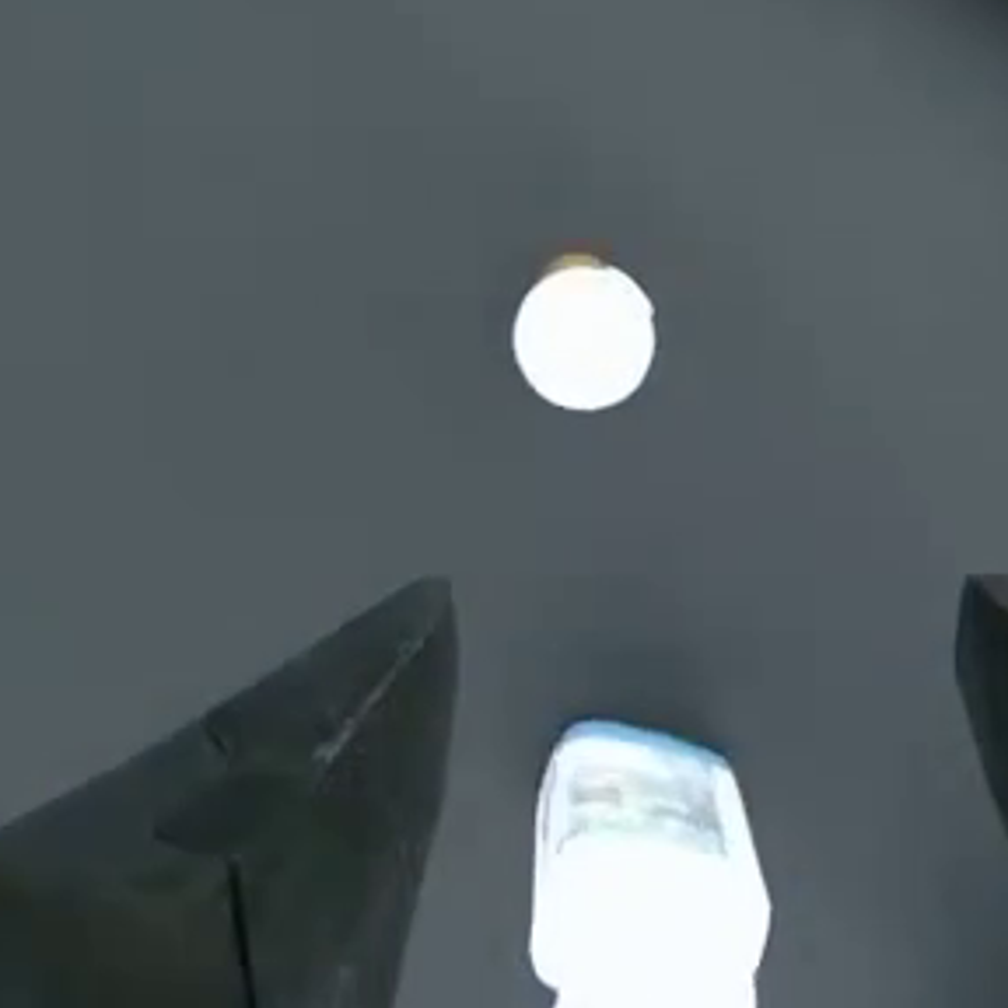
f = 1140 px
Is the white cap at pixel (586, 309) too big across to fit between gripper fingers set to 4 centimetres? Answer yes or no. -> No.
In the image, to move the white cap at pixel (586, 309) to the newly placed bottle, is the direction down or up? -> Down.
